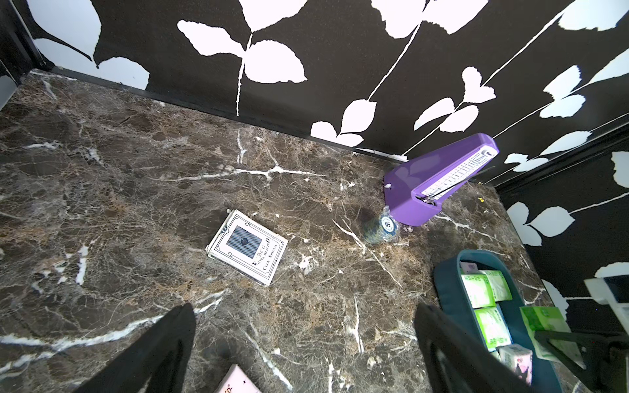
<question>left or right of the gripper, the green packet near (477, 285)?</question>
<answer>Right.</answer>
<question>How far is the green packet near (477, 285) in front of your fingers, counting only the gripper's forward direction?</question>
<answer>8 inches.</answer>
